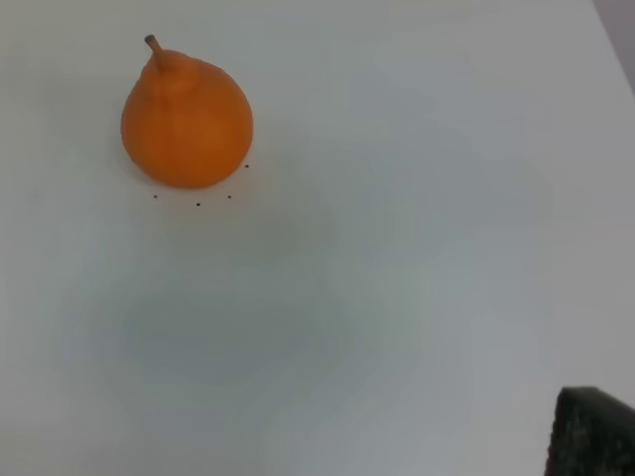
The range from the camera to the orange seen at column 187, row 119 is 45cm.
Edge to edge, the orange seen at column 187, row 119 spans 8cm.
